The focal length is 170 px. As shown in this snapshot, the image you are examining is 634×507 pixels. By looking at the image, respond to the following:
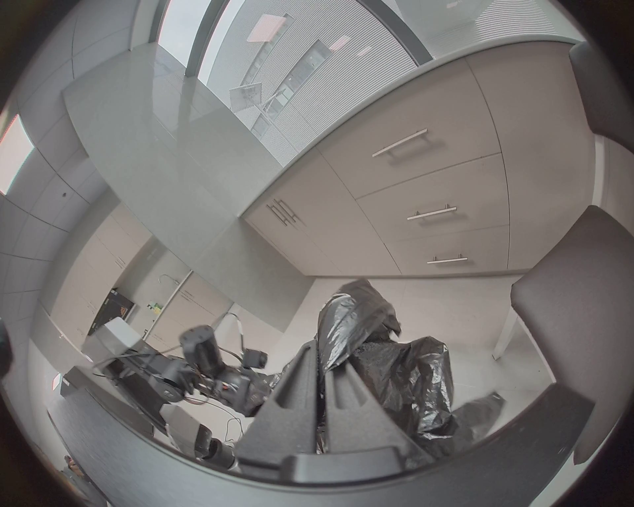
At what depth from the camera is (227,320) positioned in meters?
2.118

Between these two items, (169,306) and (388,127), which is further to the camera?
(169,306)

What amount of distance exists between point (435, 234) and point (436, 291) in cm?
34.8

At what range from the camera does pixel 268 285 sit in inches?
45.69

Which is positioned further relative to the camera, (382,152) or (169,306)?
(169,306)

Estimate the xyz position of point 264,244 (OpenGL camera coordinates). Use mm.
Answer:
(-369, 63, -1166)

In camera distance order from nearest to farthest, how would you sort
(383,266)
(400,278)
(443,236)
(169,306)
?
1. (443,236)
2. (383,266)
3. (400,278)
4. (169,306)

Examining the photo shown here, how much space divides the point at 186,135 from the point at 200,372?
135.0 cm

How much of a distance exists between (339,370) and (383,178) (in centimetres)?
50.3

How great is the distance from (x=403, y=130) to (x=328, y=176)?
27.8 centimetres

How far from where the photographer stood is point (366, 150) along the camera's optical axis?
40.9cm

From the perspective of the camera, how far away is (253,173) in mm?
1144

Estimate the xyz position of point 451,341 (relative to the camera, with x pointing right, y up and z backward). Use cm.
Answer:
(51.8, -33.9, -50.8)

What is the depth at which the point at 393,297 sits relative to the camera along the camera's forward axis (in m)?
0.833

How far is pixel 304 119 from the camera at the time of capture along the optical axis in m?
0.846

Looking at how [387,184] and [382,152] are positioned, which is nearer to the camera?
[382,152]

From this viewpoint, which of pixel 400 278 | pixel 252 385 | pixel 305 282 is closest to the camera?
pixel 252 385

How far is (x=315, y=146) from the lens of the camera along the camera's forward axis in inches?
18.47

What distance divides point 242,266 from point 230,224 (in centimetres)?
27.8

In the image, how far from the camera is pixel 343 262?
3.063 feet

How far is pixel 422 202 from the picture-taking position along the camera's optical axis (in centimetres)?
44.3

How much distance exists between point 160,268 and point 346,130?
2931 millimetres

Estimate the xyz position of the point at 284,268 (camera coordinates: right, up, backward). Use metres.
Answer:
(-0.242, -0.109, -1.254)
